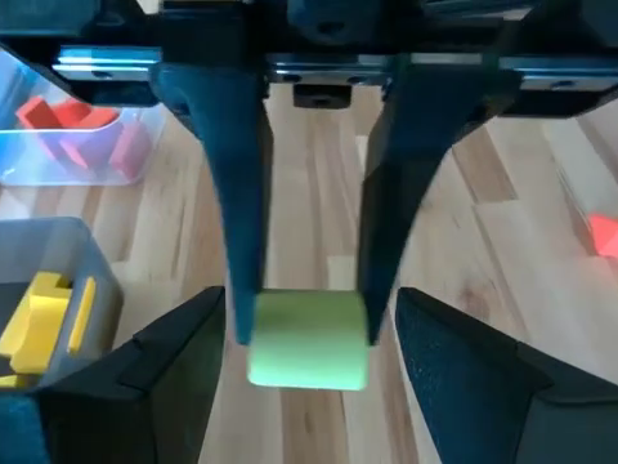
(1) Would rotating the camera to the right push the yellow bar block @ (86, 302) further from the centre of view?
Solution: yes
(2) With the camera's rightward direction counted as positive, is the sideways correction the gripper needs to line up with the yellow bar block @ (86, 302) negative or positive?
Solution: negative
